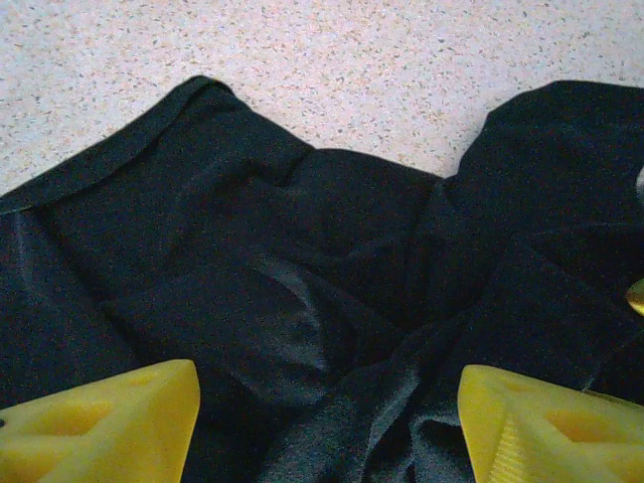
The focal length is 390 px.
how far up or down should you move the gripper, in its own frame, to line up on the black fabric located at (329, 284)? 1.2 inches down.
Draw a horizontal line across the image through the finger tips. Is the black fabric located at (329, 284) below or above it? Above.
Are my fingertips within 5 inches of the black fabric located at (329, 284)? Yep.
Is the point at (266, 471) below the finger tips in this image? Yep.
